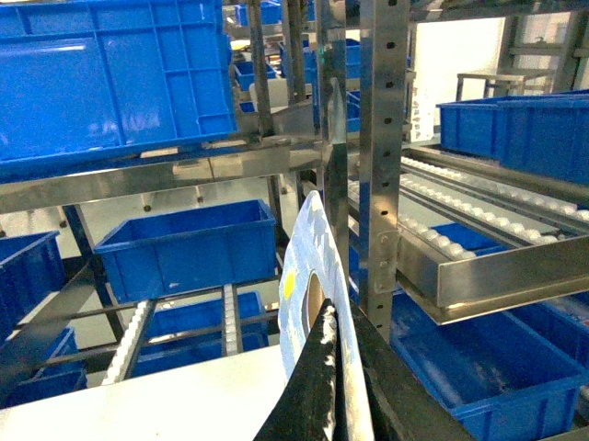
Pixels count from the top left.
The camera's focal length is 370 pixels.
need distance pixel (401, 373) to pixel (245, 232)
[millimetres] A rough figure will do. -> 940
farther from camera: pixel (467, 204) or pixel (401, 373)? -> pixel (467, 204)
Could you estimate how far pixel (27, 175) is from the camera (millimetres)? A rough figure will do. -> 451
